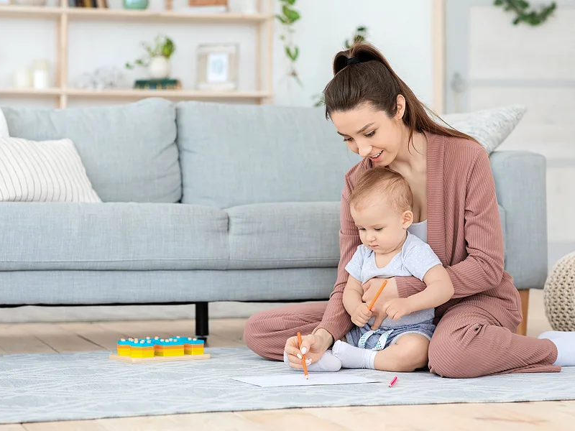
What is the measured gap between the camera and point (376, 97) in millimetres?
3284

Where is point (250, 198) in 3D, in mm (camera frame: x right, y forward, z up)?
(-131, 5150, 60)

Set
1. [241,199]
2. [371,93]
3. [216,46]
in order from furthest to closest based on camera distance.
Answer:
[216,46] > [241,199] > [371,93]

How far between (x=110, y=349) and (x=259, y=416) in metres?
1.79

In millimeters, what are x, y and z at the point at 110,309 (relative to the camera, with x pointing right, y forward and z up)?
(-752, 6172, -398)

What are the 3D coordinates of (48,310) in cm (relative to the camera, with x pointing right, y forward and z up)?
(-98, 594, -39)

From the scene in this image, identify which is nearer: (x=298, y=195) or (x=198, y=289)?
(x=198, y=289)

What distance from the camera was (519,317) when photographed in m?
3.58

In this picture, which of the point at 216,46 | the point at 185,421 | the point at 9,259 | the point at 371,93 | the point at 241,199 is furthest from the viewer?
the point at 216,46

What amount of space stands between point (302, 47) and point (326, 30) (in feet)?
0.58

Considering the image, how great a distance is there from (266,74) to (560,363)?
4.93 metres

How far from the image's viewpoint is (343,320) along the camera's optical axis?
3.51 meters

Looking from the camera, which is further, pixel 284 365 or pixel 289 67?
pixel 289 67

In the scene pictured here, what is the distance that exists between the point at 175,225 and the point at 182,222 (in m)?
0.03

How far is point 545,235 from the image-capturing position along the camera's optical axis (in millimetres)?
4489

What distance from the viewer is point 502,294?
11.6 ft

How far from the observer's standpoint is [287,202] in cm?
461

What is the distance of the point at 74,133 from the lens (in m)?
5.10

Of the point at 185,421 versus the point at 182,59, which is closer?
the point at 185,421

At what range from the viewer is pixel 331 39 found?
8493mm

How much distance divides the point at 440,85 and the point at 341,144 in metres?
3.23

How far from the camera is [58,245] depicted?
398 centimetres

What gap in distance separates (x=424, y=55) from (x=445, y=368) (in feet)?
18.4
